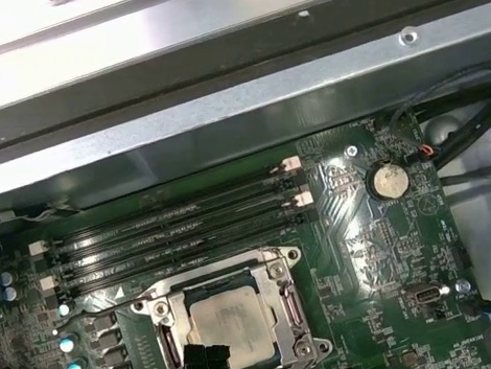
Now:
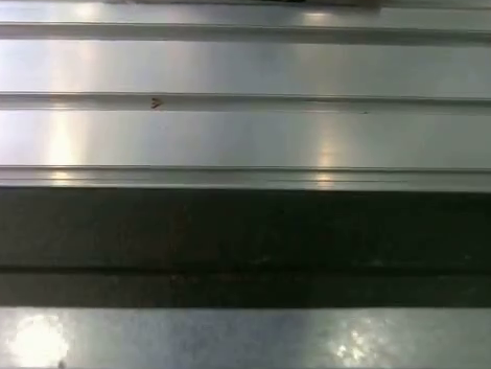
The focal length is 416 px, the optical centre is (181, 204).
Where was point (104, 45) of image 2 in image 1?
[66, 40]
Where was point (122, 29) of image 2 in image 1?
[75, 22]
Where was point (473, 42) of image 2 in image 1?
out of view
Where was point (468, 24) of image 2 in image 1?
out of view
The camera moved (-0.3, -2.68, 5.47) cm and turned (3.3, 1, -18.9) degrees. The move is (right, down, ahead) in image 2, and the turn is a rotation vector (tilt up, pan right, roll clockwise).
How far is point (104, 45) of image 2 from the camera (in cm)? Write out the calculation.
In image 1: (66, 40)
Lens distortion: small
Without the rotation = (66, 40) rotated by (-3.3, -1, 18.9) degrees = (115, 37)
Parallax in x = 115 - 104 = 11 px
Pixels from centre = 115 - 181 = -66 px
Depth = (focal length * move right - pixels from centre * move ahead) / parallax = (416 * (-0.3) - (-66) * 5.47) / 11 = (-124.8 - (-361.02)) / 11 = 236.22 / 11 = 21.5 cm
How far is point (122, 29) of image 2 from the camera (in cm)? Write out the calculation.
In image 1: (75, 22)
Lens distortion: small
Without the rotation = (75, 22) rotated by (-3.3, -1, 18.9) degrees = (130, 24)
Parallax in x = 130 - 122 = 8 px, too small to triangulate
Depth: about 22.6 cm
